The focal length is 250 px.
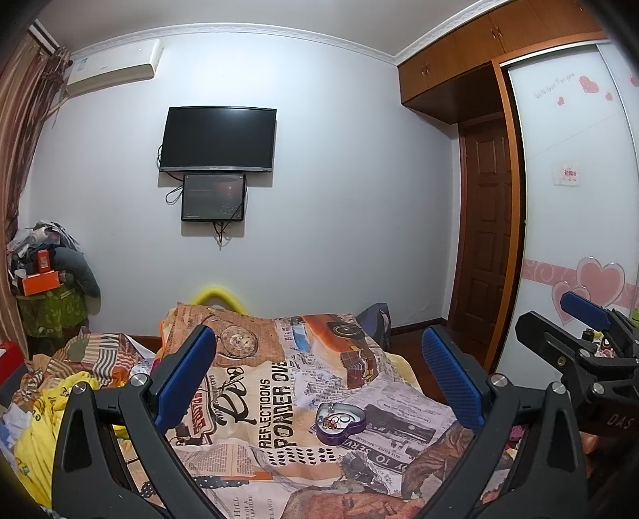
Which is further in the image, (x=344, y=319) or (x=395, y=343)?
(x=395, y=343)

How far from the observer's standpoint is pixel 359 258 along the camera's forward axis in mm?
1817

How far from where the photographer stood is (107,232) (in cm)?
117.9

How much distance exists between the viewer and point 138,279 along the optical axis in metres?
1.31

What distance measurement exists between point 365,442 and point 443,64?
2.08 metres

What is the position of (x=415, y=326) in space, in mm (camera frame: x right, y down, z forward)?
(895, 620, 2133)

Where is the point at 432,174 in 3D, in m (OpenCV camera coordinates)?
(1.001, -0.757, 1.950)

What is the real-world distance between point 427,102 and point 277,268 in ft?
5.87

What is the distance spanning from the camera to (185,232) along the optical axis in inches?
54.60

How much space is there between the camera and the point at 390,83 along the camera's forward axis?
1.69 m

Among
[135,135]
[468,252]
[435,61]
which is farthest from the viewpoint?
[468,252]

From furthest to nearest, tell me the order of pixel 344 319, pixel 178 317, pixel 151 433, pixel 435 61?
pixel 435 61 > pixel 344 319 > pixel 178 317 > pixel 151 433

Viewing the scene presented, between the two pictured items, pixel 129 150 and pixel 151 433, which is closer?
pixel 151 433

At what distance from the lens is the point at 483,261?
5.834 ft

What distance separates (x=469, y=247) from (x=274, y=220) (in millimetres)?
1676

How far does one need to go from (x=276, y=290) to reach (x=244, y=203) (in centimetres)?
60.7

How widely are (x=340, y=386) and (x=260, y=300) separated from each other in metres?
1.15

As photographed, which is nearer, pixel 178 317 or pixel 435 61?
pixel 178 317

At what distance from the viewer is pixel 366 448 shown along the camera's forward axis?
13.42 inches

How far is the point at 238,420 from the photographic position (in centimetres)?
39.5

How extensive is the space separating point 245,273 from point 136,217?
0.83 meters

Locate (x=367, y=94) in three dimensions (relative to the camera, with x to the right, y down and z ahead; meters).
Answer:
(0.382, -1.316, 1.640)

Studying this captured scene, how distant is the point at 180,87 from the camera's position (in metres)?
1.19
